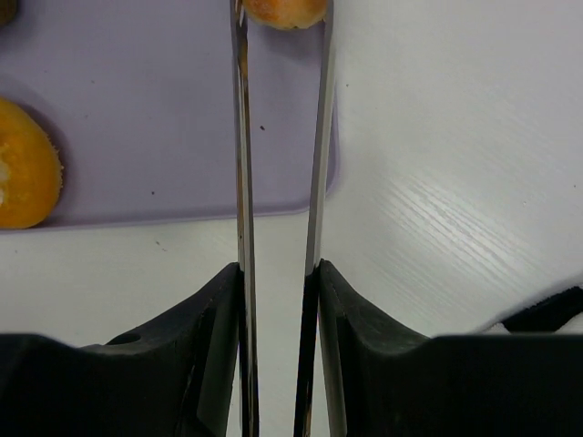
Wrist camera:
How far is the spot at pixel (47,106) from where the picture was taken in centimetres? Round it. Approx. 26 cm.
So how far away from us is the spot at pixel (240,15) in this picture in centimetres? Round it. Approx. 23 cm.
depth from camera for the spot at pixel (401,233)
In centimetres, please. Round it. Approx. 25 cm.
